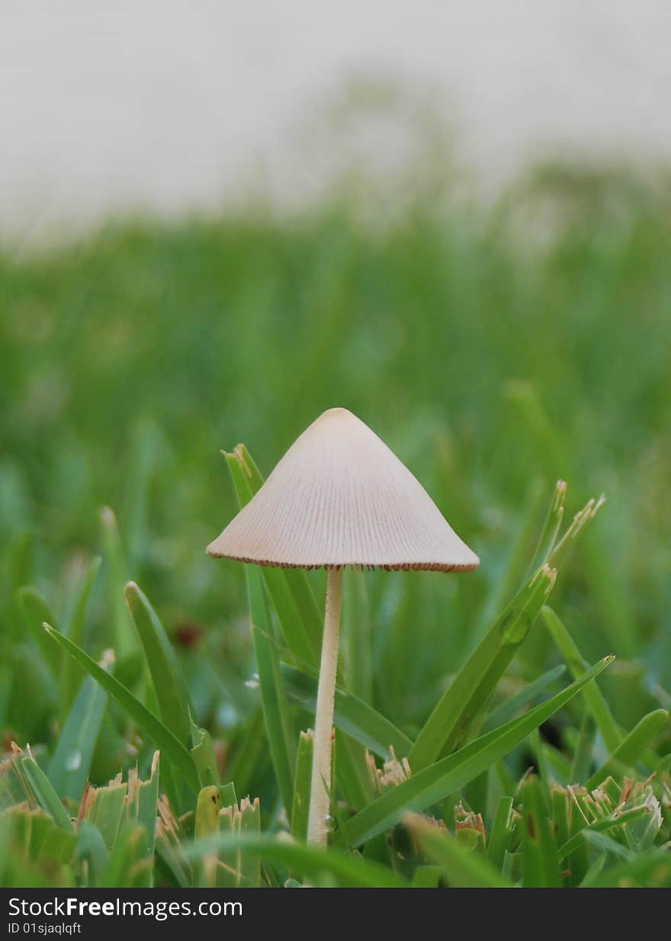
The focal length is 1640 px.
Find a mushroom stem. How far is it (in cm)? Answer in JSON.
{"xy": [325, 713], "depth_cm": 21.9}
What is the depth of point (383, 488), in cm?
21.2
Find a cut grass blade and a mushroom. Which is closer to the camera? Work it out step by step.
Cut grass blade: at (455, 768), depth ≈ 22.4 cm
Mushroom: at (338, 533), depth ≈ 20.4 cm
Depths: 20.4 < 22.4
Answer: mushroom
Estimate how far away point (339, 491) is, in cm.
21.0
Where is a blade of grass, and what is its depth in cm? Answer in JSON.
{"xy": [266, 659], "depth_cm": 24.6}
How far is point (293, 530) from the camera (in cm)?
20.5
